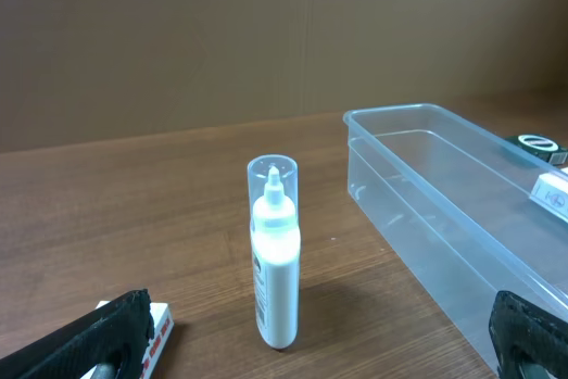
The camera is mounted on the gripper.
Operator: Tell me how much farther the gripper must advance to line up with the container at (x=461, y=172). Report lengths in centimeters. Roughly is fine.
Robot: 31 cm or so.
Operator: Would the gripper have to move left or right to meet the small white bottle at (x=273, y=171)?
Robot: From what I can see, left.
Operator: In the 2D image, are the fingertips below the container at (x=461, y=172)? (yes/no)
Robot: Yes.
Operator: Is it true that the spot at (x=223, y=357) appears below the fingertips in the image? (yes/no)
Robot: Yes.
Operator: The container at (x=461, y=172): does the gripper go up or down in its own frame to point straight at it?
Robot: The gripper should go down.
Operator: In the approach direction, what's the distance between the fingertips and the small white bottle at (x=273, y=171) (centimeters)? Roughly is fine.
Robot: About 11 cm along the axis.
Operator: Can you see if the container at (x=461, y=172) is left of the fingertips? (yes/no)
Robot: no
